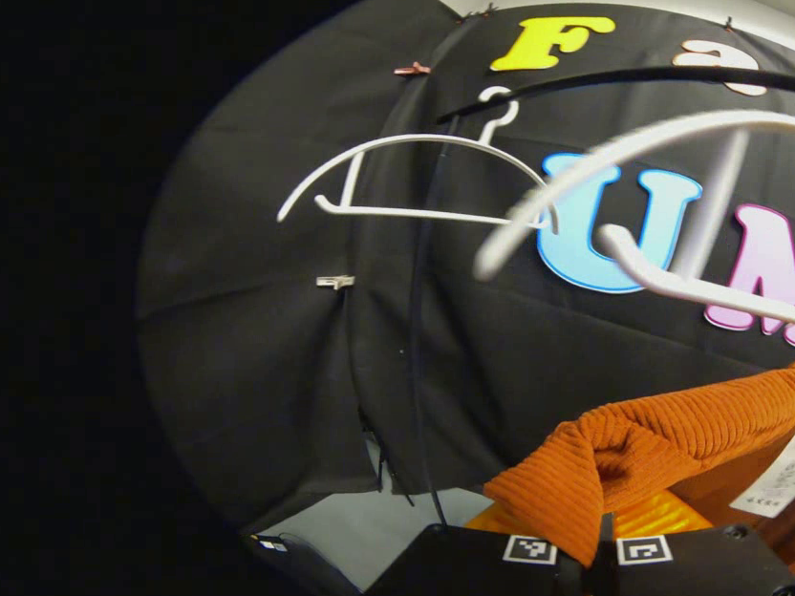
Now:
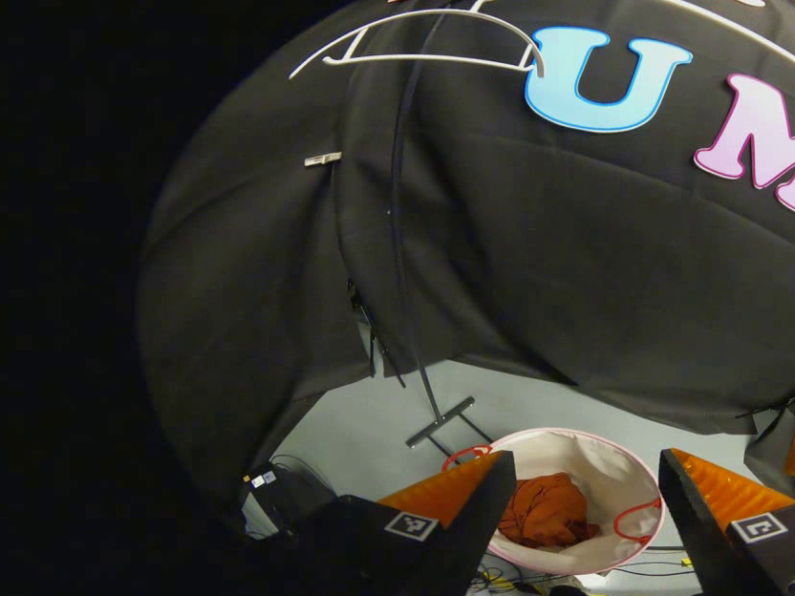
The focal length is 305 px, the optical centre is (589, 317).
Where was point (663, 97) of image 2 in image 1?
[675, 246]
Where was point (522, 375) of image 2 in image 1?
hidden
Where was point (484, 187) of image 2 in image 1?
[500, 342]
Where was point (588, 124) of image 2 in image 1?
[602, 284]
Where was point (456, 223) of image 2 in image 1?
[470, 372]
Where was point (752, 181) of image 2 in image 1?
[761, 329]
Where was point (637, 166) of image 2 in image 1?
[651, 326]
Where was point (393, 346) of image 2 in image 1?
[403, 471]
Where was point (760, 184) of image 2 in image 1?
[769, 330]
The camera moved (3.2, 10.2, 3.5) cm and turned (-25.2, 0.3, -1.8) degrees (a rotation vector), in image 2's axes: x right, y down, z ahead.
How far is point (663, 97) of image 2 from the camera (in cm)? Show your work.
Match in image 1: (675, 246)
Lens distortion: too large to triangulate
Estimated depth ≈ 42.6 cm
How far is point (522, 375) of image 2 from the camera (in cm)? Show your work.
Match in image 1: hidden, so can't triangulate
Estimated depth ≈ 124.5 cm
